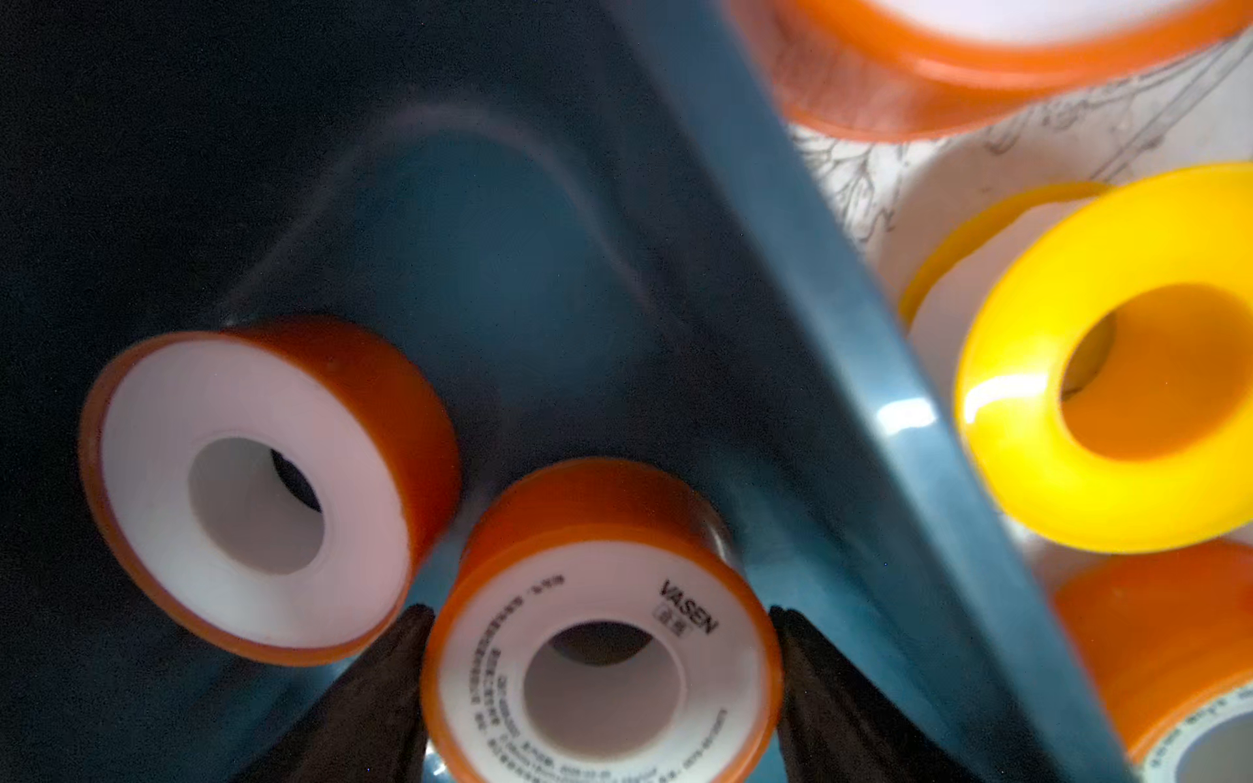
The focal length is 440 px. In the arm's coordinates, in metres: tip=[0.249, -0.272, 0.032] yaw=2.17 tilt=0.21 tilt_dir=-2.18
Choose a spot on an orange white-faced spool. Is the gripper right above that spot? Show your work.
Orange white-faced spool: at (596, 589)
Where the gripper would land: (613, 566)
Offset right in the picture ≈ -0.001 m
Offset up in the picture ≈ 0.022 m, after correcting for the viewing angle (in raw pixels, the point is below the landing spot)
Picture right, in the arm's axes = (cos(yaw), sin(yaw)) = (cos(2.17), sin(2.17)) = (-0.564, 0.826)
Picture up, in the arm's axes = (-sin(yaw), cos(yaw)) = (-0.826, -0.564)
Move = offset right * picture right + offset up * picture up = -0.001 * (-0.564, 0.826) + 0.022 * (-0.826, -0.564) = (-0.018, -0.013) m
New position = tip + move = (0.249, -0.272) + (-0.018, -0.013) = (0.231, -0.285) m
Length of the move = sqrt((-0.018)^2 + (-0.013)^2) = 0.022 m
Lined up (within 0.02 m)? 0.022 >= 0.02, so no
